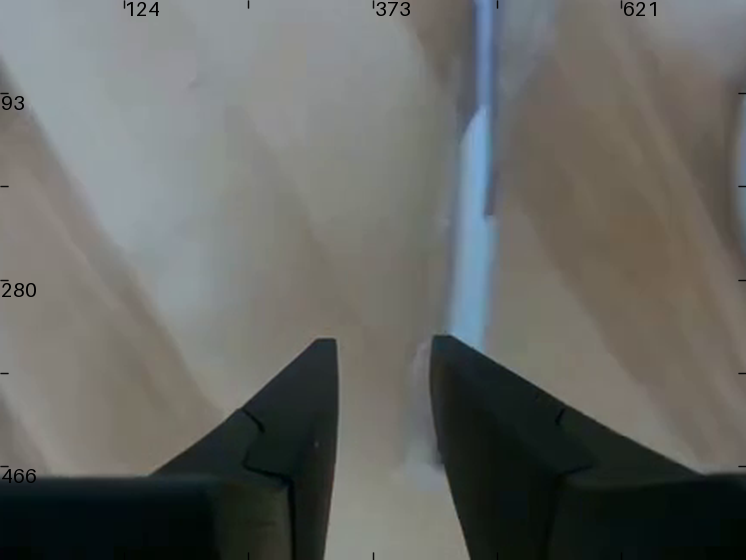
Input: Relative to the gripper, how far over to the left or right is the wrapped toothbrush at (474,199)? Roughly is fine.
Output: Maybe 22 mm to the right.
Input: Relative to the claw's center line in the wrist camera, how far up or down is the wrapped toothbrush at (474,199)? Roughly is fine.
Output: Nudge it 23 mm up.
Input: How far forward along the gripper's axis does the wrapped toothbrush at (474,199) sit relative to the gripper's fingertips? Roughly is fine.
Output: The wrapped toothbrush at (474,199) is 33 mm ahead.
